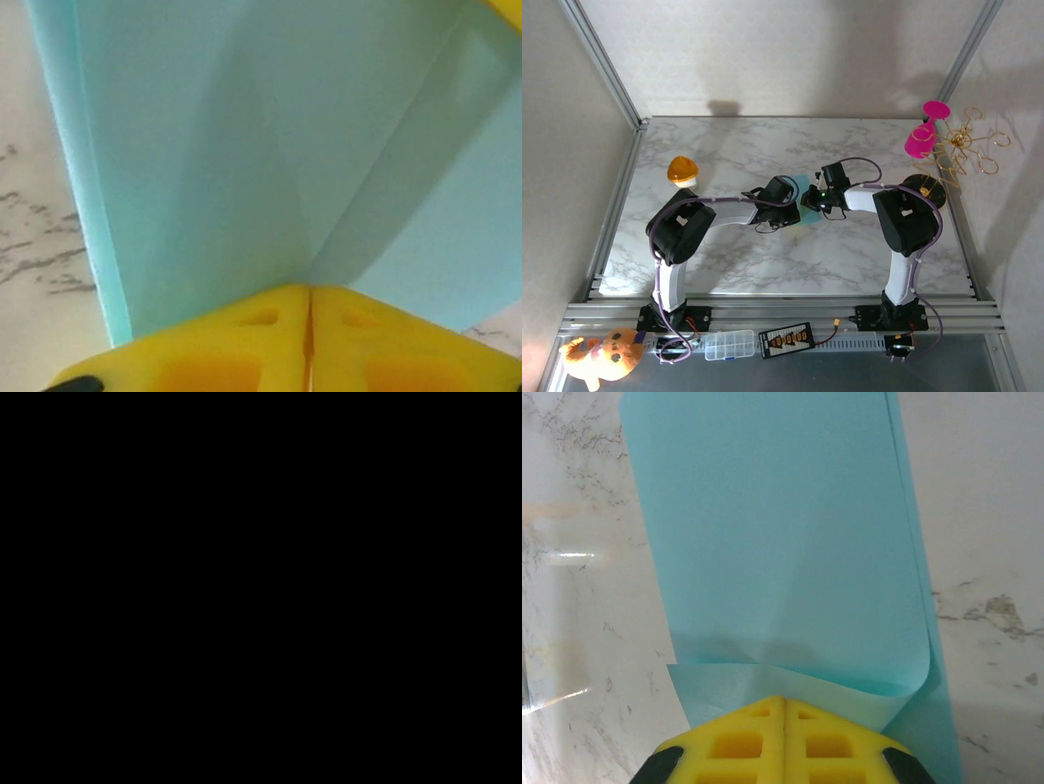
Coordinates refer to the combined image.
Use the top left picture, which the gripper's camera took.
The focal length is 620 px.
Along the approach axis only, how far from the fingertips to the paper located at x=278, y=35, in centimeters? 0.6 cm.
